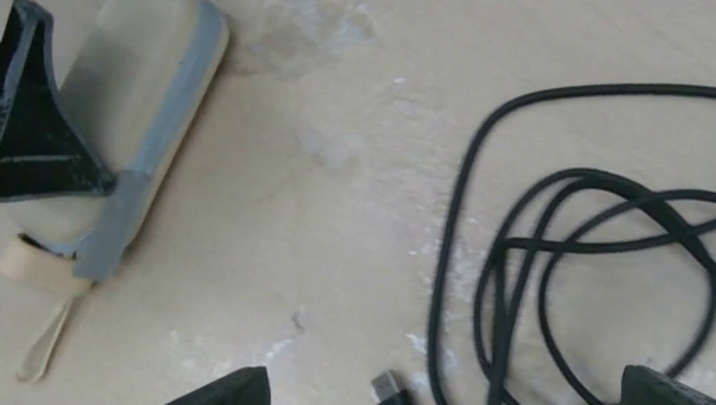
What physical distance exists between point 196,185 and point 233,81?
74 millimetres

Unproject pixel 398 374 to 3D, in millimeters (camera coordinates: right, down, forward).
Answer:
(25, 102, 359)

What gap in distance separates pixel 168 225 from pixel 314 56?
0.15 metres

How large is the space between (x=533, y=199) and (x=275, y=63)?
0.20 meters

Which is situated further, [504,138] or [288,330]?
[288,330]

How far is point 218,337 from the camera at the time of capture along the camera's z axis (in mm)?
402

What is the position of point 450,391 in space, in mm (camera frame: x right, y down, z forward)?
(54, 110, 347)

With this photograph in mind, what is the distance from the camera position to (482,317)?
0.34 m

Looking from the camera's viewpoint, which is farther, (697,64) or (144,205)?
(144,205)

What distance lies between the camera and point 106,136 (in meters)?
0.39

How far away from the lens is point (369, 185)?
1.255ft

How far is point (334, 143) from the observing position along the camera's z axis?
1.295ft

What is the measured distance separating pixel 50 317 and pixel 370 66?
27.8 cm

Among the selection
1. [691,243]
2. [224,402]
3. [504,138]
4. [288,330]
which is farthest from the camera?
[288,330]

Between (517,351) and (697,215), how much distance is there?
0.13 m

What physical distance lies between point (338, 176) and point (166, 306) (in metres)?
0.14

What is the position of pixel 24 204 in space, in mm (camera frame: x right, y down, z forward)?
(-193, 1, 387)

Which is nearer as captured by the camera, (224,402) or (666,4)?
(224,402)

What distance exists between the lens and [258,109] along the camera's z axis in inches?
16.41

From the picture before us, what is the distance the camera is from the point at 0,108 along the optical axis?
0.33 m

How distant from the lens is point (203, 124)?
42.9 centimetres

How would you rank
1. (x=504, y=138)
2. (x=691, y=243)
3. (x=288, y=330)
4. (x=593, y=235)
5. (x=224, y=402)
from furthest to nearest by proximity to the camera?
1. (x=288, y=330)
2. (x=504, y=138)
3. (x=593, y=235)
4. (x=691, y=243)
5. (x=224, y=402)

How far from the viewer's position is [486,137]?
1.187 feet
